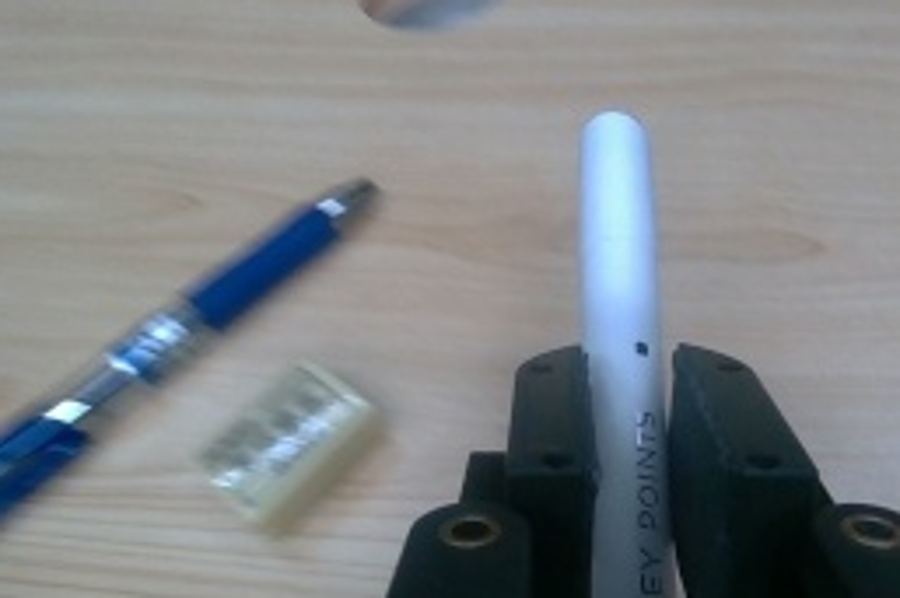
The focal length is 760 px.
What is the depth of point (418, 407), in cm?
16.6
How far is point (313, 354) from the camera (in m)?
0.176
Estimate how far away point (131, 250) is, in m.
0.201
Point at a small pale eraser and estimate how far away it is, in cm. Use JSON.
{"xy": [288, 445], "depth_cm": 15.0}
